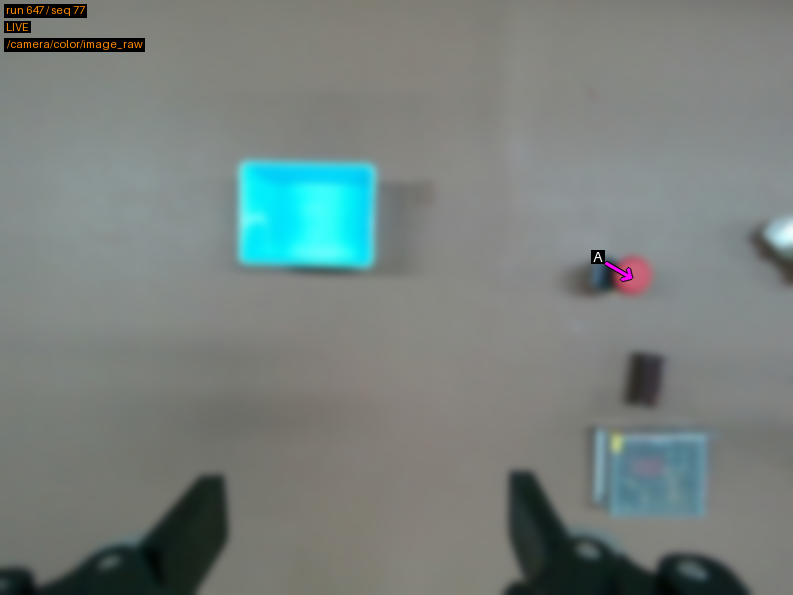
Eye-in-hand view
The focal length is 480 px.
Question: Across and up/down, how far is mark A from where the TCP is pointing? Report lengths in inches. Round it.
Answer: 10 right / 2 up

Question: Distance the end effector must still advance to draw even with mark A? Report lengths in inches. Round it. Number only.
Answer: 13

